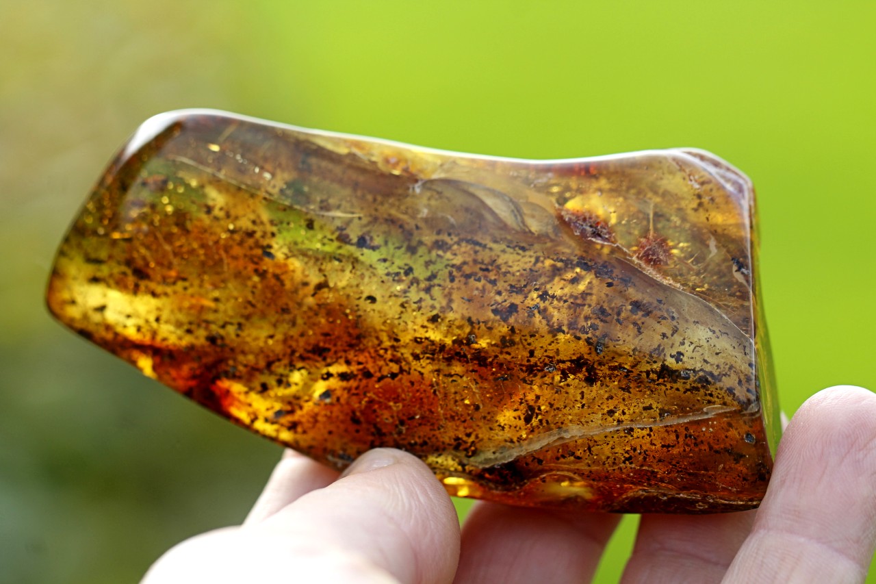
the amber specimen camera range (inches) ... 6.6
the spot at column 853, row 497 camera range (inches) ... 6.1
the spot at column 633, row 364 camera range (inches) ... 6.4
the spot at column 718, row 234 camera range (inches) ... 6.6
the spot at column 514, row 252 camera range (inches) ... 6.6
